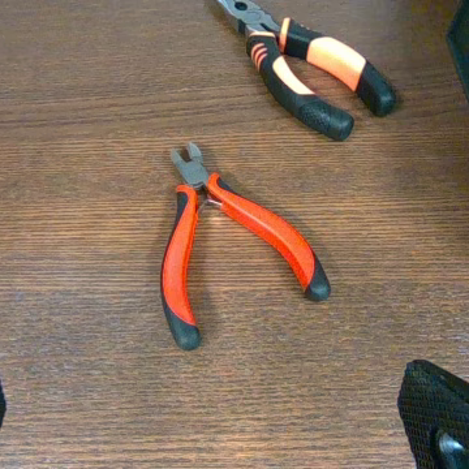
the red pliers at <262, 222> camera range	201 millimeters
L/R of the red pliers at <262, 222> w.r.t. gripper	right
